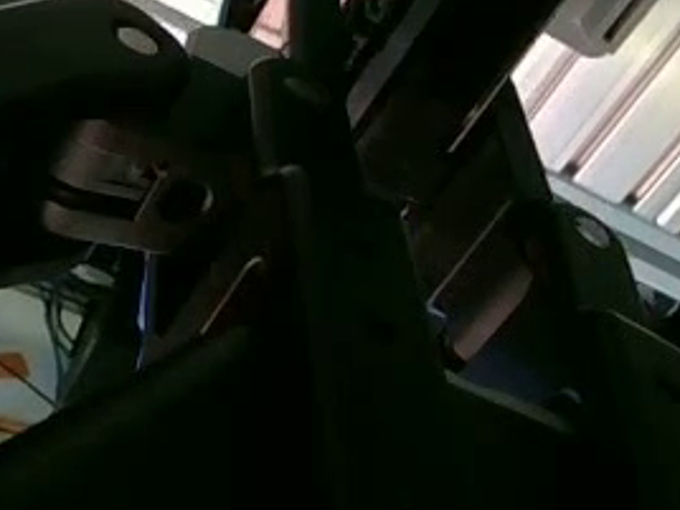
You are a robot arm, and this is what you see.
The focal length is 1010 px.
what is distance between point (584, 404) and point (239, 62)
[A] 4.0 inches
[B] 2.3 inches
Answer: [B]
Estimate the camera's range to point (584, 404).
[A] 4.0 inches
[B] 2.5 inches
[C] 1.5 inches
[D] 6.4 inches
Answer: [A]
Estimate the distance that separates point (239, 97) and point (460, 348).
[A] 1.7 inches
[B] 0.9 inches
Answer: [A]
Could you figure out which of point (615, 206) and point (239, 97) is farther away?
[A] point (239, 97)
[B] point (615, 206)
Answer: [B]
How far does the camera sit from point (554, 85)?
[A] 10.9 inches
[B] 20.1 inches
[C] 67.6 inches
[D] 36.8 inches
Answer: [B]
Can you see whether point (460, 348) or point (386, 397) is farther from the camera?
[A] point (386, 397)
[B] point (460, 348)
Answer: [B]
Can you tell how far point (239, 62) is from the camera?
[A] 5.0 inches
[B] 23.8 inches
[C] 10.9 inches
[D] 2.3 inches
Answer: [A]
